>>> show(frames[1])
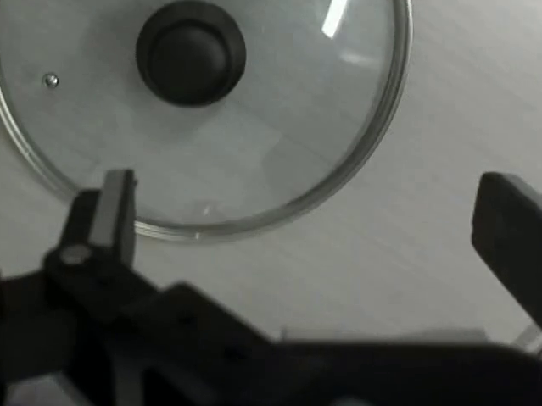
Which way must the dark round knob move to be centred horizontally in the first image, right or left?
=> right
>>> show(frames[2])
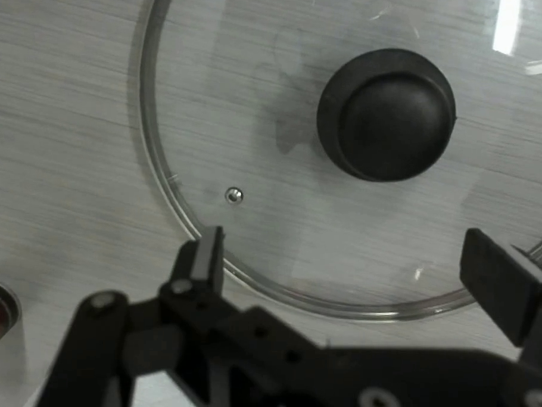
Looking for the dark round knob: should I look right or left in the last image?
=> right
